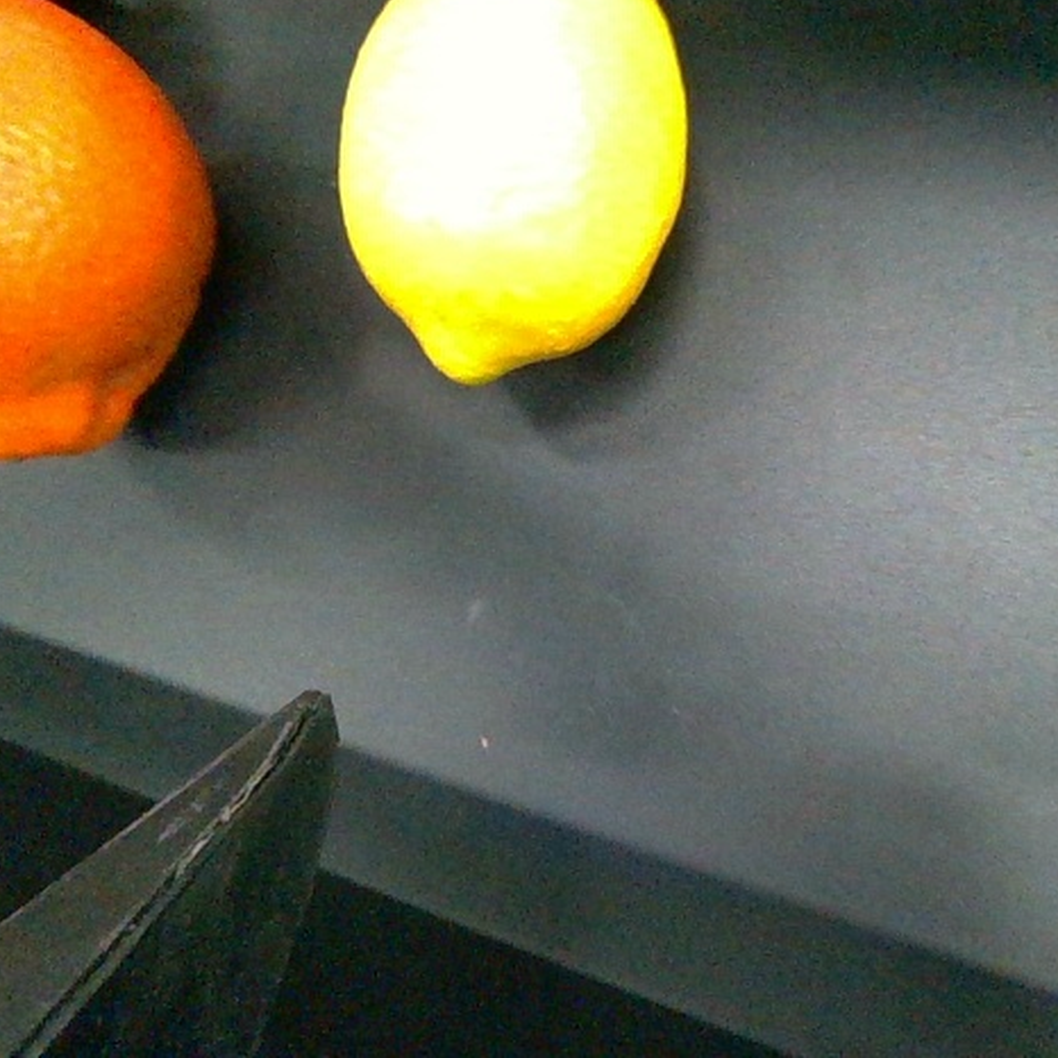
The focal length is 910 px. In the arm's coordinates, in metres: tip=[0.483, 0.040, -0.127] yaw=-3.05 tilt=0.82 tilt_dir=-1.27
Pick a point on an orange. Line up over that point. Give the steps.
Orange: pixel (32, 221)
Spot straight below the gripper: (755, 752)
Error right in the image ≈ -0.117 m
Error up in the image ≈ 0.086 m
Image right, in the arm's axes = (cos(yaw), sin(yaw)) = (cos(-3.05), sin(-3.05)) = (-0.996, -0.091)
Image up, in the arm's axes = (-sin(yaw), cos(yaw)) = (0.091, -0.996)
Move = error right * image right + error up * image up = -0.117 * (-0.996, -0.091) + 0.086 * (0.091, -0.996) = (0.124, -0.075) m
Goal = tip + move = (0.483, 0.040) + (0.124, -0.075) = (0.607, -0.035) m
Distance to move = sqrt(0.124^2 + (-0.075)^2) = 0.145 m
Already lined up (within 0.02 m)? 0.145 >= 0.02, so no
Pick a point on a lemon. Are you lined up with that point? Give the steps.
Lemon: pixel (514, 160)
Spot straight below the gripper: (755, 752)
Error right in the image ≈ -0.029 m
Error up in the image ≈ 0.088 m
Image right, in the arm's axes = (cos(yaw), sin(yaw)) = (cos(-3.05), sin(-3.05)) = (-0.996, -0.091)
Image up, in the arm's axes = (-sin(yaw), cos(yaw)) = (0.091, -0.996)
Move = error right * image right + error up * image up = -0.029 * (-0.996, -0.091) + 0.088 * (0.091, -0.996) = (0.037, -0.085) m
Goal = tip + move = (0.483, 0.040) + (0.037, -0.085) = (0.520, -0.045) m
Distance to move = sqrt(0.037^2 + (-0.085)^2) = 0.093 m
Lined up (within 0.02 m)? 0.093 >= 0.02, so no
